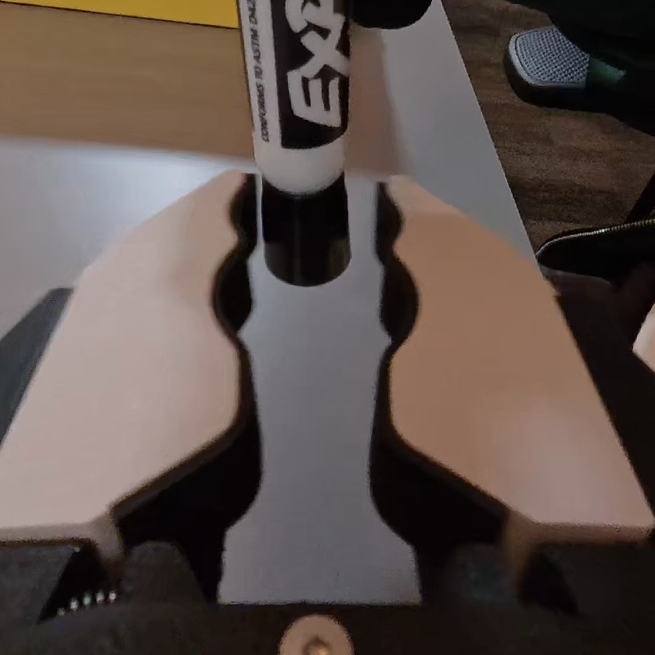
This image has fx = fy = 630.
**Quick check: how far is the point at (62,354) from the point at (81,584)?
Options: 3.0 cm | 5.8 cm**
3.0 cm

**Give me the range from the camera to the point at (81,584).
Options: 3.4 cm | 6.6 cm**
6.6 cm

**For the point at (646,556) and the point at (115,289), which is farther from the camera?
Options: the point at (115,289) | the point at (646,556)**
the point at (115,289)

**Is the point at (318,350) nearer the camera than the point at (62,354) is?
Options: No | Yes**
No

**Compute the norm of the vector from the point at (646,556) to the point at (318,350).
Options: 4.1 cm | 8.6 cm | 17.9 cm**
17.9 cm

